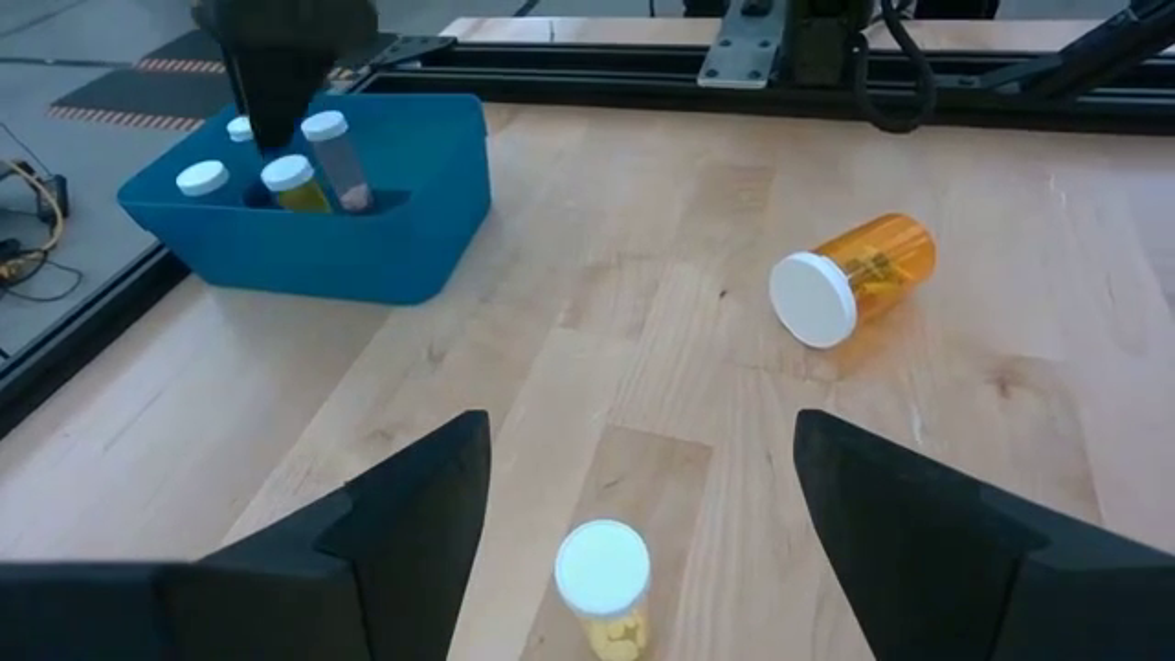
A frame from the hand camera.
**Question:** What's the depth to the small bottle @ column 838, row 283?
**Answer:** approx. 250 mm

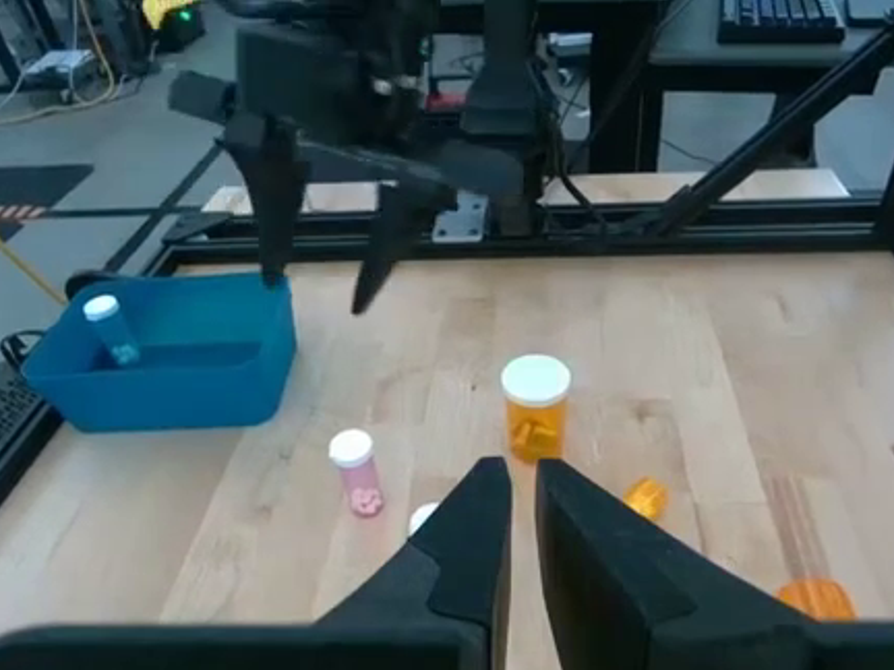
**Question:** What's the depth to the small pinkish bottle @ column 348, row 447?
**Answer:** approx. 414 mm

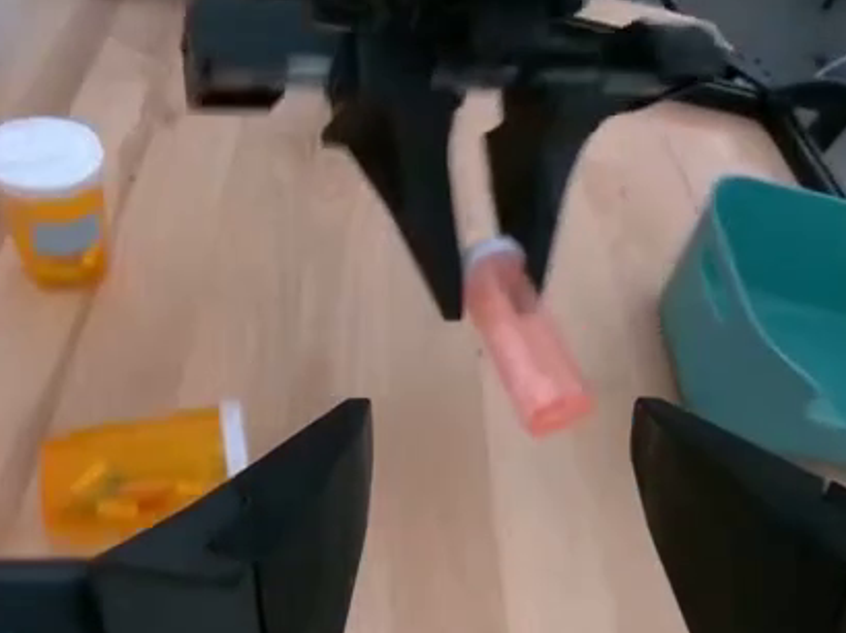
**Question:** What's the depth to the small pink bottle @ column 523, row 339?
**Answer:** approx. 207 mm

